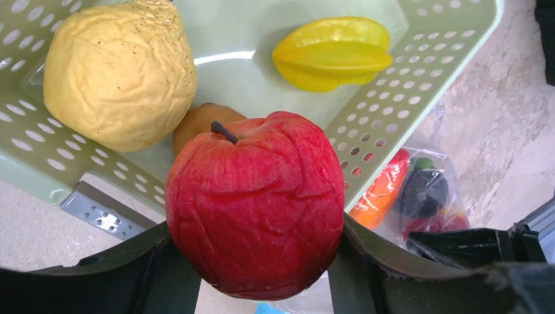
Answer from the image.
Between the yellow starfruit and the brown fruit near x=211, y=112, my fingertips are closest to the brown fruit.
